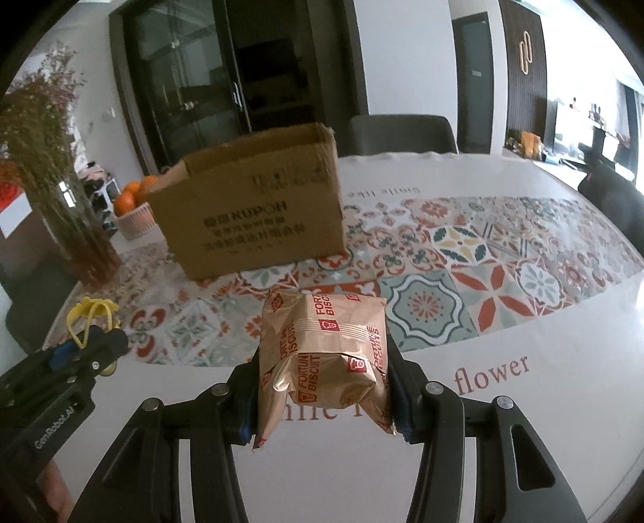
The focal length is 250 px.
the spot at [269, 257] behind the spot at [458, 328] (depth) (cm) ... 9.6
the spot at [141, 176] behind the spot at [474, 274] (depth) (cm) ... 105.0
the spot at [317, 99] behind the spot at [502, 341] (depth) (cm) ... 111.9
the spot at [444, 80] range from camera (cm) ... 101.6
